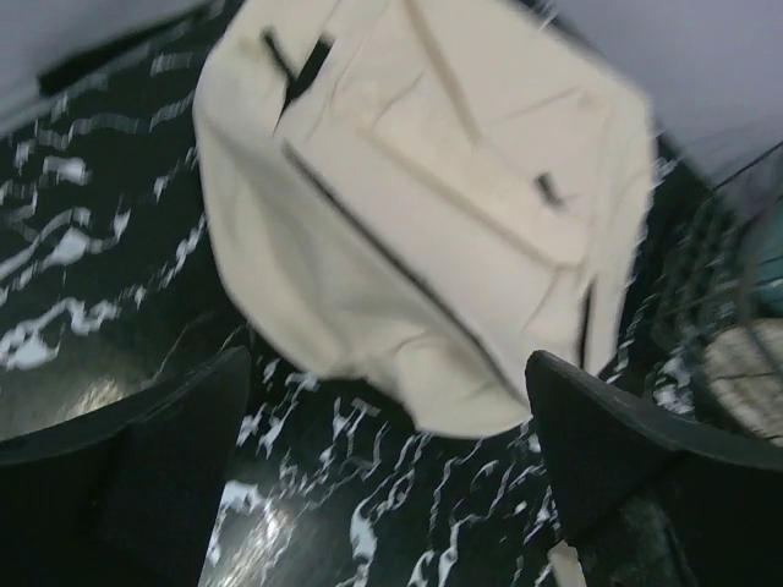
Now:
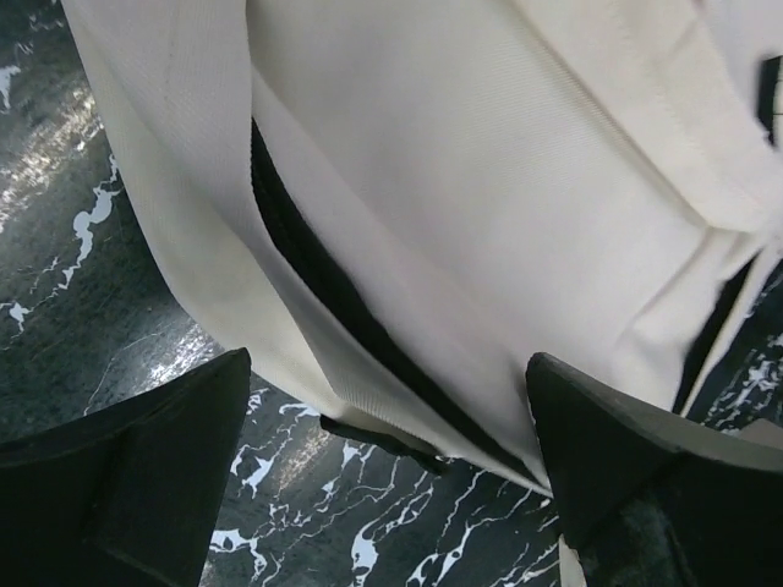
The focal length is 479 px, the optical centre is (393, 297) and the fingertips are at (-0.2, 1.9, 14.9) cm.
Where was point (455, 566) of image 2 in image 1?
[452, 572]
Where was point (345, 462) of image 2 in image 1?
[335, 435]
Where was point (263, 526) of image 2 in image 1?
[275, 488]
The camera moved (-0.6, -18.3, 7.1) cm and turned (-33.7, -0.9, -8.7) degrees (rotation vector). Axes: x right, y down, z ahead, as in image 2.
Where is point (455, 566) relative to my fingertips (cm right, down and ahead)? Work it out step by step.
Same point in image 1: (452, 572)
Lens distortion: small
Corrected for the turn = (452, 572) rotated by (33.7, 0.9, 8.7) degrees = (435, 271)
Shift in y = 271 - 566 = -295 px
Pixels from centre = 271 - 297 = -26 px
Depth = (focal length * move down - pixels from centre * move ahead) / shift = (479 * (-18.3) - (-26) * 7.1) / (-295) = (-8765.7 - (-184.6)) / (-295) = -8581.1 / (-295) = 29.1 cm
Right of the camera ≈ 3.8 cm
Down from the camera ≈ 16.5 cm
From the fingertips = (right, down, depth) - fingertips = (3.8, 16.5, 29.1) - (-0.2, 1.9, 14.9) = (4.0, 14.6, 14.2) cm
Is that point where the fingertips would close? no
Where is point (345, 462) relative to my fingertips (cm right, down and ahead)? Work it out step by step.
Same point in image 1: (335, 435)
Lens distortion: small
Corrected for the turn = (335, 435) rotated by (33.7, 0.9, 8.7) degrees = (344, 136)
Shift in y = 136 - 462 = -326 px
Pixels from centre = 136 - 297 = -161 px
Depth = (focal length * move down - pixels from centre * move ahead) / shift = (479 * (-18.3) - (-161) * 7.1) / (-326) = (-8765.7 - (-1143.1)) / (-326) = -7622.6 / (-326) = 23.4 cm
Right of the camera = (x - centre x) * depth / focal length = (345 - 393) * 23.4 / 479 = -2.3 cm
Down from the camera = (y - centre y) * depth / focal length = (462 - 297) * 23.4 / 479 = 8.1 cm
From the fingertips = (right, down, depth) - fingertips = (-2.3, 8.1, 23.4) - (-0.2, 1.9, 14.9) = (-2.1, 6.2, 8.5) cm
Is that point where the fingertips would close? no
